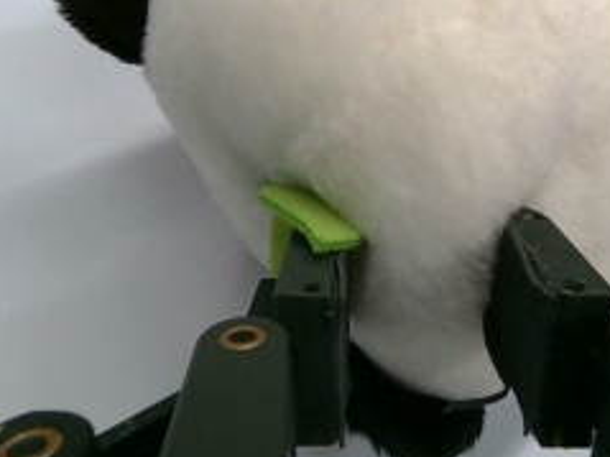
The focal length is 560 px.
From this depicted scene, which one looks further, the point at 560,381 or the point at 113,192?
the point at 113,192

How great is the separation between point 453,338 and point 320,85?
0.050 metres

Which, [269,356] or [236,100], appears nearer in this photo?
[269,356]

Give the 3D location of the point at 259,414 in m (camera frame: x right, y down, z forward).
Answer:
(-0.005, 0.019, 0.059)

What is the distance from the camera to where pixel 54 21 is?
0.195 meters

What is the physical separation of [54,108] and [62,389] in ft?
0.283

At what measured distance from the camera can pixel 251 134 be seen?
9.2cm

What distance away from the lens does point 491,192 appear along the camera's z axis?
0.082 meters

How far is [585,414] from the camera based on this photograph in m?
0.075

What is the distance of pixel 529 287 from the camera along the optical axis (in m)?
0.075

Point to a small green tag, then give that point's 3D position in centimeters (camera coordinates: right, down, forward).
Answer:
(307, 220), at (0.1, -0.1, 8.9)

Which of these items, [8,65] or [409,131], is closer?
[409,131]

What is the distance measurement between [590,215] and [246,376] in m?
0.065

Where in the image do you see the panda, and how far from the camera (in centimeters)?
[442,105], 9.1 centimeters

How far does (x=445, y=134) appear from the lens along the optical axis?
0.093 meters

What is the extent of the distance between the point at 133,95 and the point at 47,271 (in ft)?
0.219

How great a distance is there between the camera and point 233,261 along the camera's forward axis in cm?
16.5

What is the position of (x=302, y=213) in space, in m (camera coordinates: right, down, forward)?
(0.000, -0.002, 0.090)

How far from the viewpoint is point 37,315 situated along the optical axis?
0.144 m
